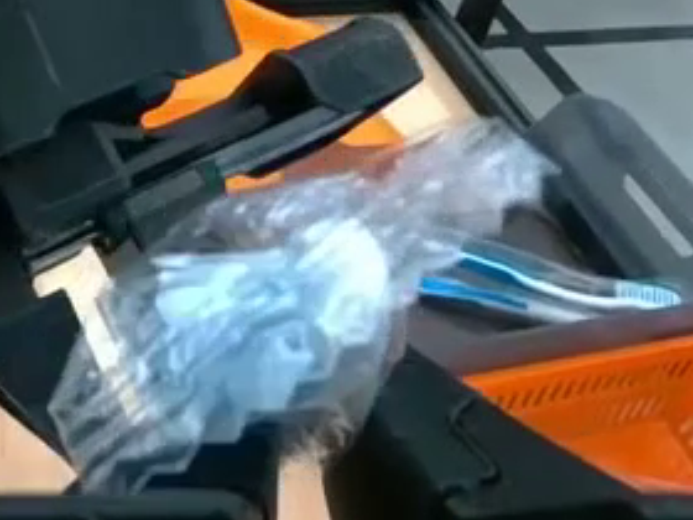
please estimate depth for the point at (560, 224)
49.4 centimeters.
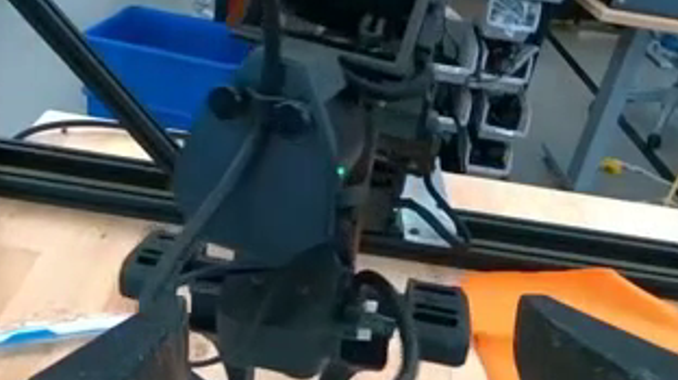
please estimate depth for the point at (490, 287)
61.9 centimeters.
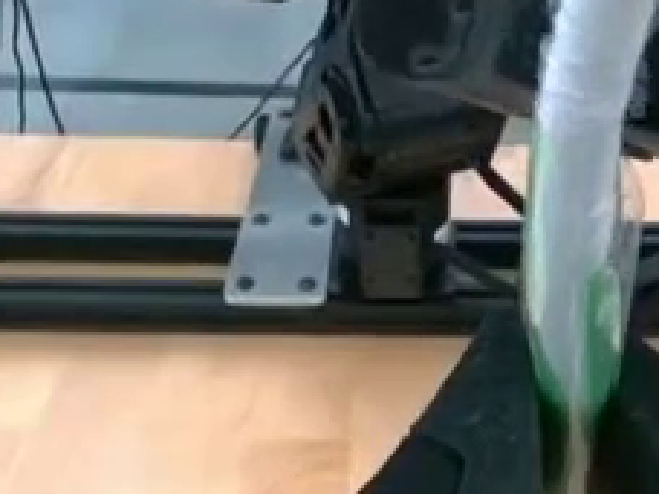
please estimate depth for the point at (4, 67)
249.9 centimeters.
